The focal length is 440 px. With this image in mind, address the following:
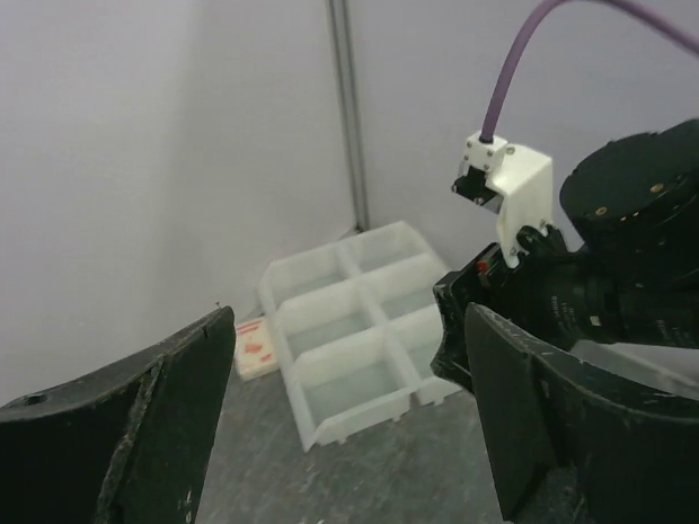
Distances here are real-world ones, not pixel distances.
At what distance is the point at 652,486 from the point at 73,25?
64.0cm

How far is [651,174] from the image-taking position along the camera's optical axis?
19.6 centimetres

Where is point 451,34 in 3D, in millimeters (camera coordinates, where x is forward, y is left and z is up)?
(656, -153, 342)

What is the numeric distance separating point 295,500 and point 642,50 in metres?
0.728

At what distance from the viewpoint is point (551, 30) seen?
562 mm

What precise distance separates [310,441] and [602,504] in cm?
61.7

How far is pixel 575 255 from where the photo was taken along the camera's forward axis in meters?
0.276

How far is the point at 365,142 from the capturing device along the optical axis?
3.005 feet

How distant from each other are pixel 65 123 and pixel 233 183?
26.6cm

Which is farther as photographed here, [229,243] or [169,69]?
[229,243]

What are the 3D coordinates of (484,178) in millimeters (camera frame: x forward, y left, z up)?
(275, -84, 52)

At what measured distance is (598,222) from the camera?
0.206m

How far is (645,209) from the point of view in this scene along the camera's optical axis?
192 millimetres

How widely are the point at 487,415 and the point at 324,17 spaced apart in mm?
792

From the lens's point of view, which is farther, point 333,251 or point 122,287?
point 333,251

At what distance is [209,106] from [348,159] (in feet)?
1.156

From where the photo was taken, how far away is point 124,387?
8.2 cm

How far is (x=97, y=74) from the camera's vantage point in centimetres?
53.6

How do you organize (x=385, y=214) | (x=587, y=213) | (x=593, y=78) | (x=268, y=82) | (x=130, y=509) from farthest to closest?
(x=385, y=214) > (x=268, y=82) > (x=593, y=78) > (x=587, y=213) > (x=130, y=509)

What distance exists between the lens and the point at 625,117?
562mm

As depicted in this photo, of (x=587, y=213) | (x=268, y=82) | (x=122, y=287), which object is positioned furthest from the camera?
(x=268, y=82)

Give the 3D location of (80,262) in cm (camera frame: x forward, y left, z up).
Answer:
(60.5, 36.8, 0.0)

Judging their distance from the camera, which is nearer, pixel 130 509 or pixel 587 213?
pixel 130 509
